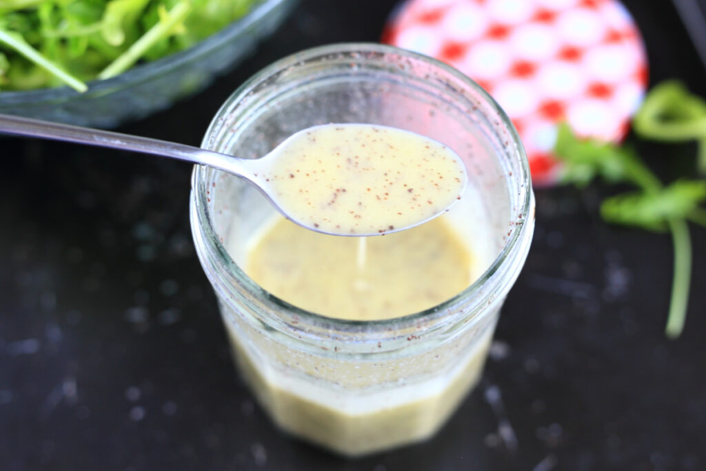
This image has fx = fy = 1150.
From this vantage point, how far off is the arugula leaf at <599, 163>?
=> 0.35 meters.
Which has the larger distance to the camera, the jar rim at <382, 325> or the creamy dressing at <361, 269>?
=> The creamy dressing.
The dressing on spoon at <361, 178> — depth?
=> 0.27 meters.
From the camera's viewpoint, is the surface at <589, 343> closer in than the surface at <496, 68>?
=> Yep.
